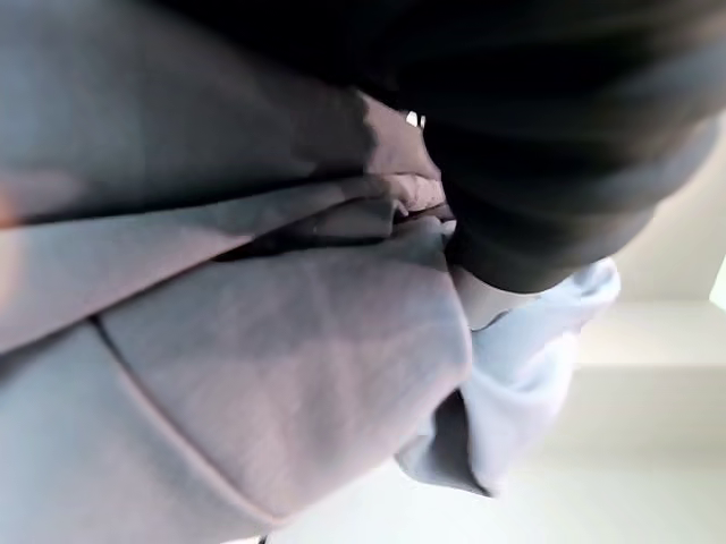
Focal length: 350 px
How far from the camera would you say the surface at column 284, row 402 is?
approximately 8.7cm

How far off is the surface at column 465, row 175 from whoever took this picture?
approximately 6.0cm

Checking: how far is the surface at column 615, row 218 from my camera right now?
approximately 5.9cm

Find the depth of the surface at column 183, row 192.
approximately 7.3cm

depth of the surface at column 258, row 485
approximately 8.7cm

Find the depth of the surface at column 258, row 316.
approximately 7.9cm

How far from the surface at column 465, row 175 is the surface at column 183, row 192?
approximately 5.6cm

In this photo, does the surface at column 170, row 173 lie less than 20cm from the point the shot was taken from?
yes

